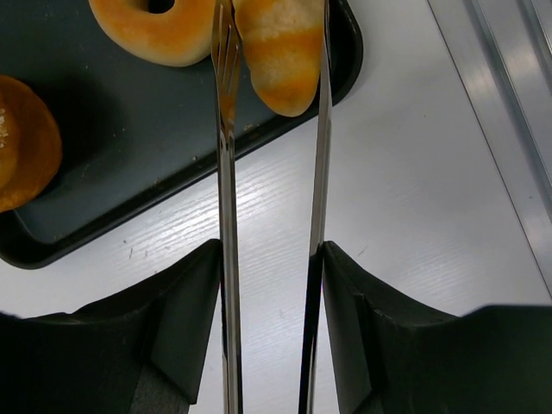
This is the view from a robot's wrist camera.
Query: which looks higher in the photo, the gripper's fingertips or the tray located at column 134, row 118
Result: In the photo, the tray located at column 134, row 118 appears higher than the gripper's fingertips.
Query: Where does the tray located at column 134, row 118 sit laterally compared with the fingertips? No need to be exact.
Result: Maybe 5 inches to the left.
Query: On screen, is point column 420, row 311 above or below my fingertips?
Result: Point column 420, row 311 appears below the fingertips in the picture.
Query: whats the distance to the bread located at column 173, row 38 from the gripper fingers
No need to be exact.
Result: My estimate: 6 inches.
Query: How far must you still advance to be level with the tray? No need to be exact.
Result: It's 6 inches.
